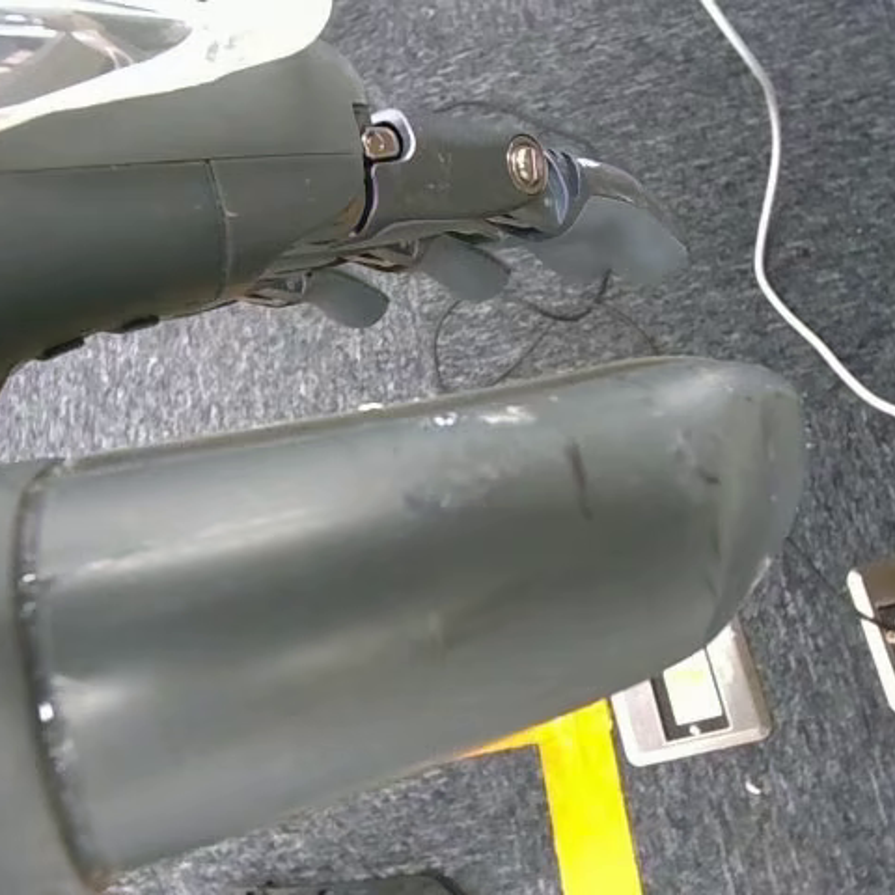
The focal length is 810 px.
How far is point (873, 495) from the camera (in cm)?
67.1
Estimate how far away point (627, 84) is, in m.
0.83
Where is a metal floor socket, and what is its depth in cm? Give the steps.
Location: (696, 709)
Edge pixels: (617, 725), (757, 679)
Apparent span = √((757 − 617)² + (725 − 679)²) = 147 px
True span ≈ 12.0 cm
Depth = focal length × true span / apparent span = 810 × 12.0 / 147 = 66.1 cm
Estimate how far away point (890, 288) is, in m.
0.71
